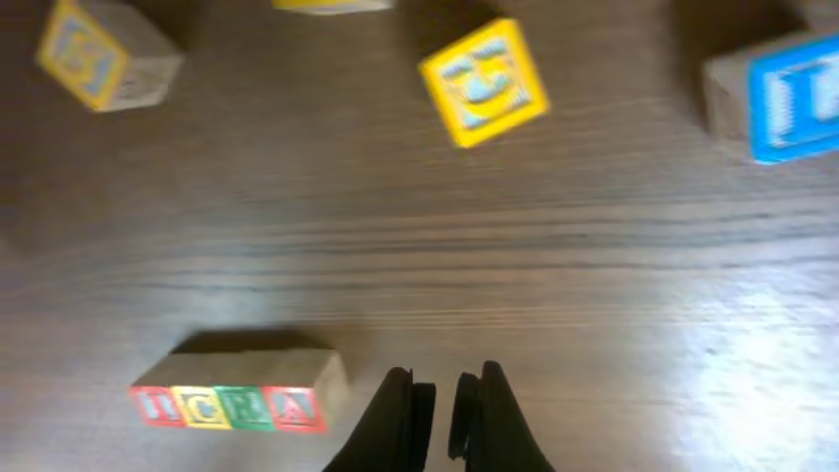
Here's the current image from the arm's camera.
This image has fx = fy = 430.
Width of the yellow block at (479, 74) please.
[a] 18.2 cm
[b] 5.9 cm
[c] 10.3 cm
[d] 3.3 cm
d
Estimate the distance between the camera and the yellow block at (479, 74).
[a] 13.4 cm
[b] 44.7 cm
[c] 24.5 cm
a
